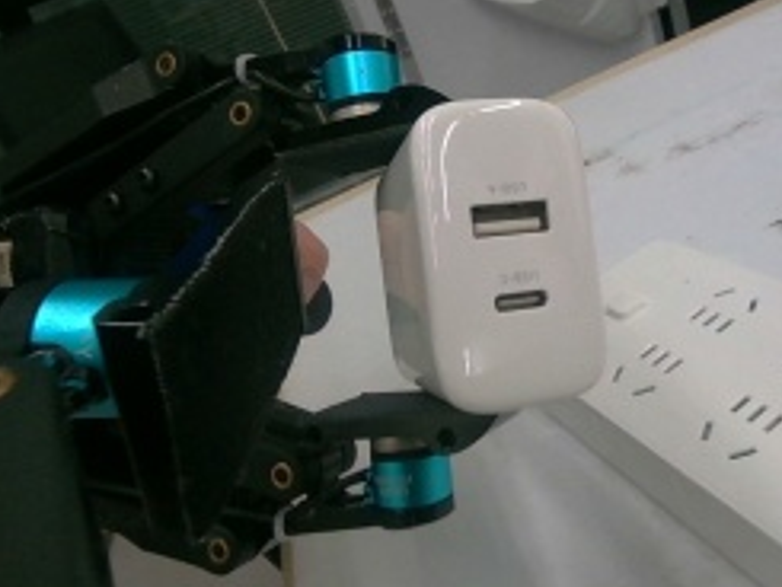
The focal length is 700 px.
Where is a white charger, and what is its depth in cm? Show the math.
Location: (496, 260)
Opposite edges: (469, 100), (507, 410)
Apparent size = √((507 - 469)² + (410 - 100)²) = 312 px
Actual size ≈ 4.7 cm
Distance = focal length × actual size / apparent size = 700 × 4.7 / 312 = 10.5 cm
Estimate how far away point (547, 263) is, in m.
0.11
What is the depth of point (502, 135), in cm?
10.6
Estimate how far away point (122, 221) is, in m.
0.14
